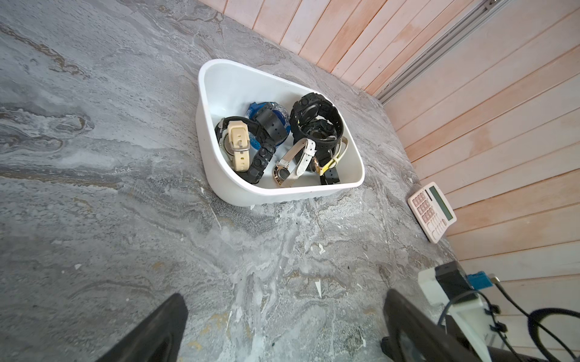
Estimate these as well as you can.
Question: Which ways, and how much each, should the gripper shift so its fingertips land on the storage box at (x=234, y=84)?
Answer: left by 2.5 inches, up by 3.1 inches, forward by 8.8 inches

